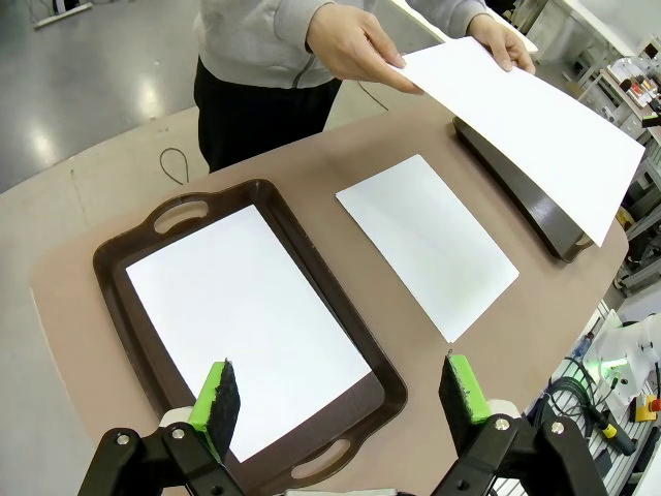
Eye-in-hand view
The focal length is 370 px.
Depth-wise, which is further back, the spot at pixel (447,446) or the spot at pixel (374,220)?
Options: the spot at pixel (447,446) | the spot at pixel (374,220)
the spot at pixel (374,220)
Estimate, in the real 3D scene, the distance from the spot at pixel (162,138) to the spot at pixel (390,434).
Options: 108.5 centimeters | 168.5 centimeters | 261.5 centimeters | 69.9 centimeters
168.5 centimeters
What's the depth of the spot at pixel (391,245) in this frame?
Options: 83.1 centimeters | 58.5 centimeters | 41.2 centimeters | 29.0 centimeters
58.5 centimeters
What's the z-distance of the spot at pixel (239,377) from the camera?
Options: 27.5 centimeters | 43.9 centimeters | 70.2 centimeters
43.9 centimeters
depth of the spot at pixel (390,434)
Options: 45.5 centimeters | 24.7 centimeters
45.5 centimeters
